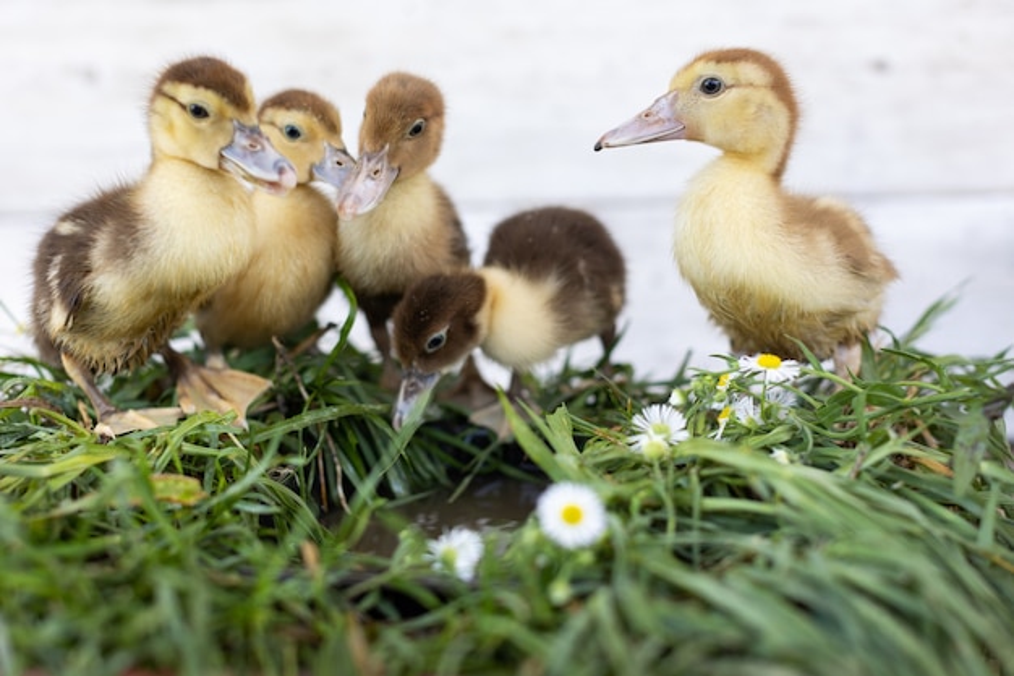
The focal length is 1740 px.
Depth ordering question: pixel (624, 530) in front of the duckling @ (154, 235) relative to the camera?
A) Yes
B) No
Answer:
A)
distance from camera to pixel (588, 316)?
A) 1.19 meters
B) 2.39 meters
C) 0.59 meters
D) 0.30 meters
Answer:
C)
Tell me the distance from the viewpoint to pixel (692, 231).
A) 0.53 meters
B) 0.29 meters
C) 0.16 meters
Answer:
A)
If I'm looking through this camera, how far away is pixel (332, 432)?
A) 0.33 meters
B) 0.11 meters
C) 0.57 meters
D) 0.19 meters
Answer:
C)
